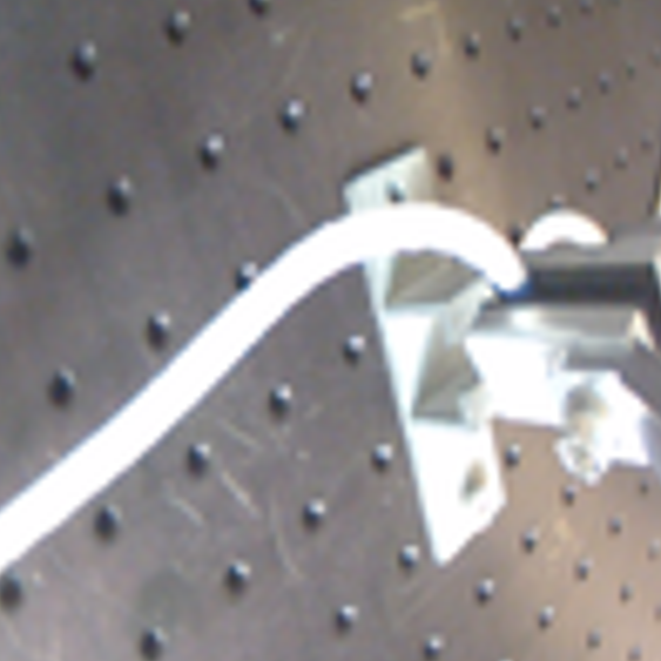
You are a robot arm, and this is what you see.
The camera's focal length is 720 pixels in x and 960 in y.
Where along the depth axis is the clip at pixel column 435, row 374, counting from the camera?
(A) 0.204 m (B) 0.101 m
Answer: A
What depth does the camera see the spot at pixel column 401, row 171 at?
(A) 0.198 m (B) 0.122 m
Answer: A
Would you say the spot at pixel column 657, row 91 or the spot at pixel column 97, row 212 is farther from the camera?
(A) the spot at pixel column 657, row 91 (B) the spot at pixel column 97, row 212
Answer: A
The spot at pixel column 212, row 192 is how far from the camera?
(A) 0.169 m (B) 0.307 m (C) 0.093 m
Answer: A
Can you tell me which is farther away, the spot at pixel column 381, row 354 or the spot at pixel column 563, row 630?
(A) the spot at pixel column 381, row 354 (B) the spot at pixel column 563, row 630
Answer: B
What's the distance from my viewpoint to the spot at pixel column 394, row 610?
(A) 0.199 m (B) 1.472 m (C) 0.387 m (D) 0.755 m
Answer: A
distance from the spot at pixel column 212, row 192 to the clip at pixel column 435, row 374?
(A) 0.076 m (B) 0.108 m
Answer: A
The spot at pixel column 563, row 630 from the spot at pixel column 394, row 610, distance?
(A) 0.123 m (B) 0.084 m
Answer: B
